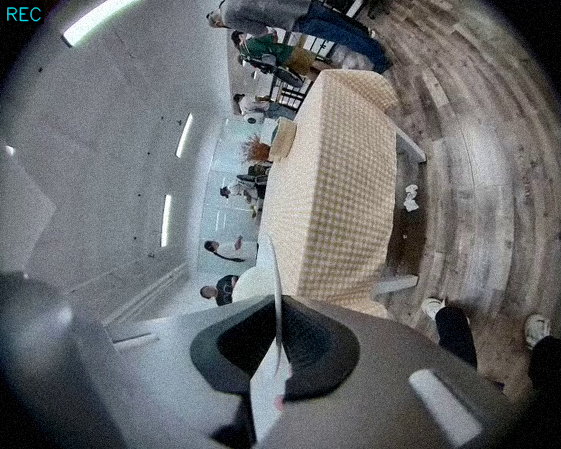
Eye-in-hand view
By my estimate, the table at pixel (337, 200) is 0.335 m from the camera.
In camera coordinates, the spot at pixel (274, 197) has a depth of 0.865 m.
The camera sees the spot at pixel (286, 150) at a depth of 0.623 m.
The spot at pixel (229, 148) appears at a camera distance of 3.880 m.
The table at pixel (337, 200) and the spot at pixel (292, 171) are 0.265 m apart.
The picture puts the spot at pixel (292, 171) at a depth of 0.528 m.
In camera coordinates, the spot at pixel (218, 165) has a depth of 3.830 m.
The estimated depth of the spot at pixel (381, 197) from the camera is 0.373 m.
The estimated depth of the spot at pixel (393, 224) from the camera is 0.734 m.
